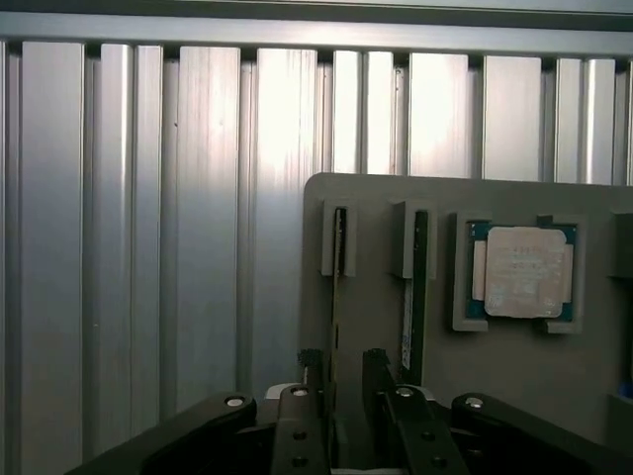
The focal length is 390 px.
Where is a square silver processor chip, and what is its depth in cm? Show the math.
Location: (524, 256)
Edge pixels: (523, 318), (527, 227)
Apparent size = √((527 − 523)² + (318 − 227)²) = 91 px
Physical size ≈ 4.3 cm
Distance from the camera = focal length × physical size / apparent size = 390 × 4.3 / 91 = 18.4 cm
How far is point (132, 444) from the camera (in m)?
0.083
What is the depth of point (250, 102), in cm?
20.4
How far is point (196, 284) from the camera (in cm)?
20.0
